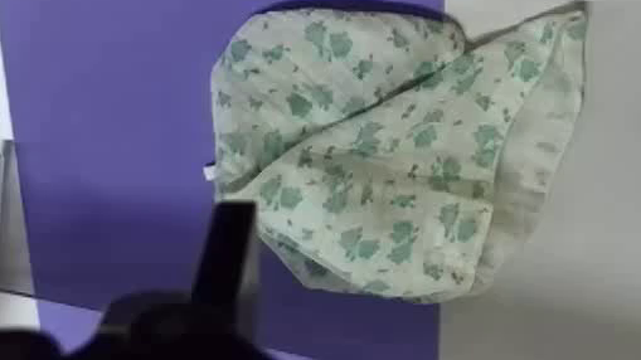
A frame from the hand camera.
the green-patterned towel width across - 0.205 m.
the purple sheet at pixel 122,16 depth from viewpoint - 0.534 m.
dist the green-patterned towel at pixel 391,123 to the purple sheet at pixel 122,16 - 0.167 m.
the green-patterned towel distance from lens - 0.513 m.
